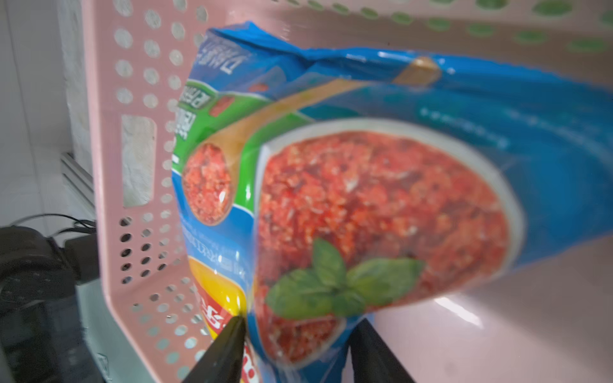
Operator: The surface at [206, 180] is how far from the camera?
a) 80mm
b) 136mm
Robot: a)
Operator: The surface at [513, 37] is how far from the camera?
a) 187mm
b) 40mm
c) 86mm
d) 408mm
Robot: c)
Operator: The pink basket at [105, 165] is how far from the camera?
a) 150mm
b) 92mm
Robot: a)
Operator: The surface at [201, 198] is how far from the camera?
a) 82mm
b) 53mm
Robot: a)
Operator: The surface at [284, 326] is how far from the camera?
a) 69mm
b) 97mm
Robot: a)
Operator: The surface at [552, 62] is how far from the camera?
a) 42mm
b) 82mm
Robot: b)
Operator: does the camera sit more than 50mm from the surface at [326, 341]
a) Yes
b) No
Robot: a)
